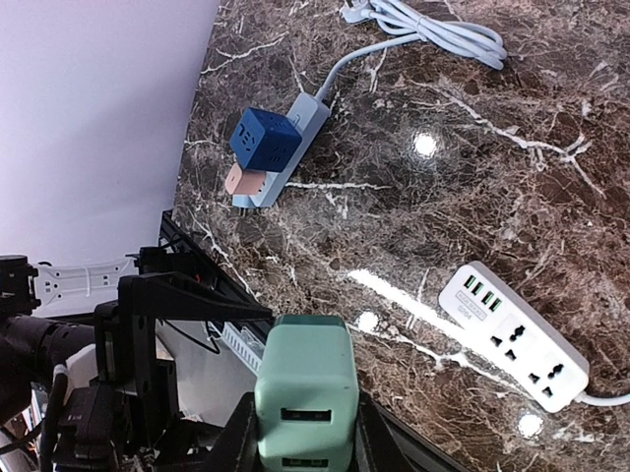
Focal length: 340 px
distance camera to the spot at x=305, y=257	45.4 cm
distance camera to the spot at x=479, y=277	26.3 cm
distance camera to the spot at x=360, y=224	38.7 cm
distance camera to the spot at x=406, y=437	34.4 cm
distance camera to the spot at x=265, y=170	42.2 cm
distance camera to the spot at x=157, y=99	67.4 cm
